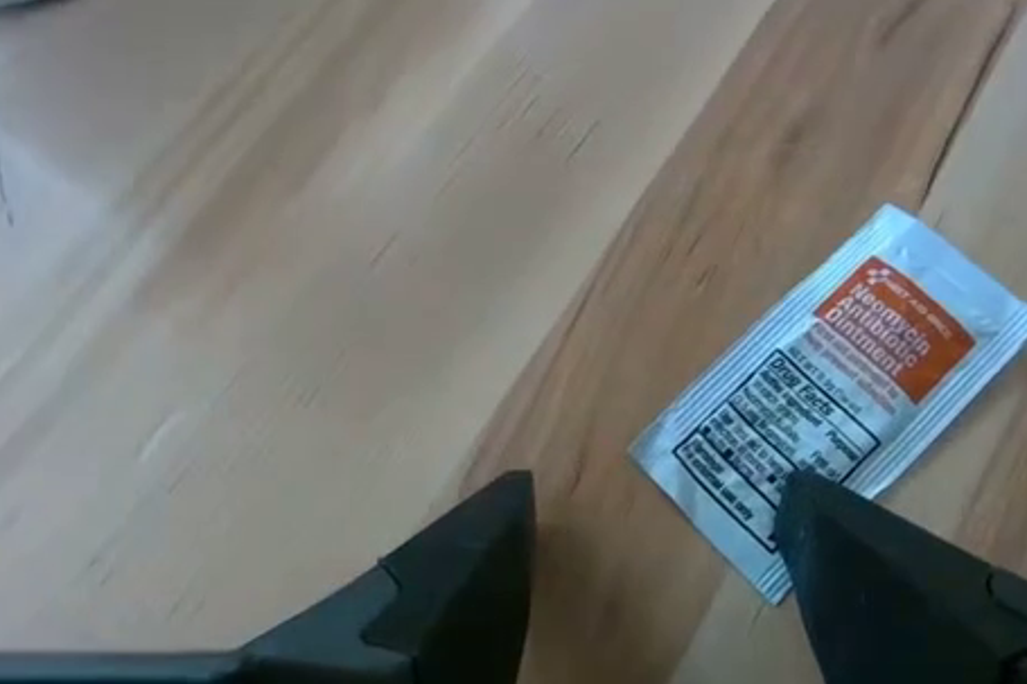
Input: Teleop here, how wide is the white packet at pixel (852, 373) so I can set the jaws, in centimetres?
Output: Best guess: 3.0 cm.
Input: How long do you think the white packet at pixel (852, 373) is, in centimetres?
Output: It's 6.0 cm long.
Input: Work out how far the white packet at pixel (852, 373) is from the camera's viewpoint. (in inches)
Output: 4.4 in or so.
